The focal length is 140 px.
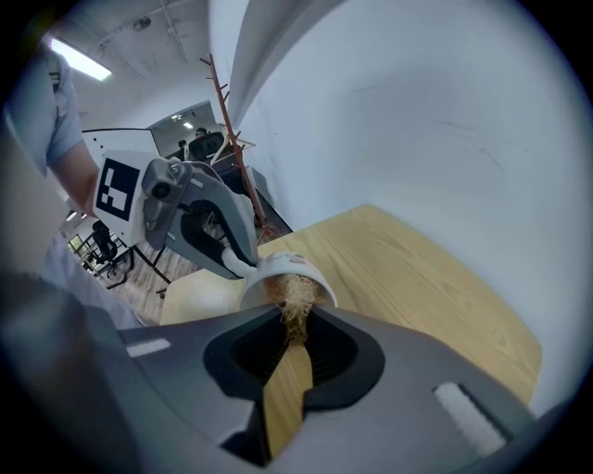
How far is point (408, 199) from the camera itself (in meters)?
0.279

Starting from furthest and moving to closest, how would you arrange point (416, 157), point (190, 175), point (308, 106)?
point (308, 106) > point (416, 157) > point (190, 175)

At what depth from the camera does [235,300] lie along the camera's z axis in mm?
229

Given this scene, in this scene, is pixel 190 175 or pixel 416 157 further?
pixel 416 157

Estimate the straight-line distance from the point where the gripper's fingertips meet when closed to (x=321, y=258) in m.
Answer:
0.174

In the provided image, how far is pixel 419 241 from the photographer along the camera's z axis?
0.864 ft

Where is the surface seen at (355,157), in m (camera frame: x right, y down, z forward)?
(0.169, -0.228, 0.368)

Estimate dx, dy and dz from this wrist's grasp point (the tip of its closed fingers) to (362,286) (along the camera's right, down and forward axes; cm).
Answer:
(11.5, 3.4, 10.8)

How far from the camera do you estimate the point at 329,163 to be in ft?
1.599

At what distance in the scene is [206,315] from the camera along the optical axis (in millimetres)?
208

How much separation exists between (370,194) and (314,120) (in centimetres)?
34.4

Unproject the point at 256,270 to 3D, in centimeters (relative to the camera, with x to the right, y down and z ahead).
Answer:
(-4.2, 3.7, 13.6)

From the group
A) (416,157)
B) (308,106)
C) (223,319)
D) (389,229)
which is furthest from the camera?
(308,106)

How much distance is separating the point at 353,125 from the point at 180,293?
1.989ft

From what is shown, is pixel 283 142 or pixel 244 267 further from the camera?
pixel 283 142

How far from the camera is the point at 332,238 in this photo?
12.28 inches

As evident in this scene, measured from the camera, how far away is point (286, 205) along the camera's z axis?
4.110 feet

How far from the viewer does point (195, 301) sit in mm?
232

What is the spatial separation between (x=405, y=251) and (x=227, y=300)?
367 millimetres

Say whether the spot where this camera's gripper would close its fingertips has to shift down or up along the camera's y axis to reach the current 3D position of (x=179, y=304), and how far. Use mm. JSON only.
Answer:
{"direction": "down", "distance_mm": 96}

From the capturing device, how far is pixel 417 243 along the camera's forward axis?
26.0cm

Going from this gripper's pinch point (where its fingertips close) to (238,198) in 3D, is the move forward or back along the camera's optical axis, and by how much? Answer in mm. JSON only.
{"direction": "forward", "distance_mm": 33}

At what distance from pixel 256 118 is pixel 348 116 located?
1056 mm

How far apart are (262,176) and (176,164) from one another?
171.3 cm

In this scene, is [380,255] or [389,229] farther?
[389,229]

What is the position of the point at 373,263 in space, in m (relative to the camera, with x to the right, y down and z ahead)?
(0.144, 0.055, 0.245)

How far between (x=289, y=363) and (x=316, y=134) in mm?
642
